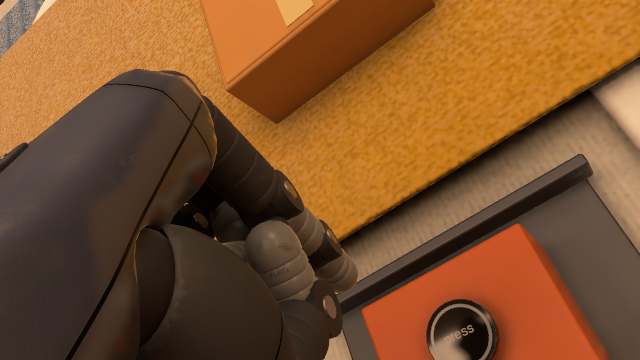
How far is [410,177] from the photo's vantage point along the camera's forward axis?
1.147 ft

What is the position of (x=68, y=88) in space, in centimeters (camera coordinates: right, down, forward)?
(-30.2, -11.0, 65.5)

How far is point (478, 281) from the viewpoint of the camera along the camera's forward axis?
27.7cm

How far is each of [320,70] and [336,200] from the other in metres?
0.098

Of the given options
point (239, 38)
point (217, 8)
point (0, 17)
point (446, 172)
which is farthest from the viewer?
point (0, 17)

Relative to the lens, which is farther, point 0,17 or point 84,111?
point 0,17

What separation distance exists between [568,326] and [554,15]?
0.188 m

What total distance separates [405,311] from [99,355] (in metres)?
0.234

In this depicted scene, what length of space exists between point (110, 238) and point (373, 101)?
31.5cm

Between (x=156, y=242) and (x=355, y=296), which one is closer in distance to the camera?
(x=156, y=242)

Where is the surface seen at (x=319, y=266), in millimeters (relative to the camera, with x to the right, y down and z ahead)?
(0, 29, 181)

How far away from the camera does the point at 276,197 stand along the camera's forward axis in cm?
16.2

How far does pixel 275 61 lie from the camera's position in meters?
0.380

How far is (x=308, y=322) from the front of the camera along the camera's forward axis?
0.143 meters

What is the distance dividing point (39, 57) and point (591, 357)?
74.0 cm

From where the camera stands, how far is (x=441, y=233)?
12.91 inches

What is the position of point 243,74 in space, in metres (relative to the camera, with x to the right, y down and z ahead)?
(-0.054, -0.074, 0.383)

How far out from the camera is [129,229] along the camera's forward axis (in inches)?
3.66

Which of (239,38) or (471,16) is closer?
(471,16)

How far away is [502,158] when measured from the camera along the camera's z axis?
1.152ft

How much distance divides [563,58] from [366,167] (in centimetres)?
13.8

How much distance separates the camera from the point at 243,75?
383 mm

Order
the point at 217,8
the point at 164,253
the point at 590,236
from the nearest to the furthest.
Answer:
the point at 164,253 → the point at 590,236 → the point at 217,8
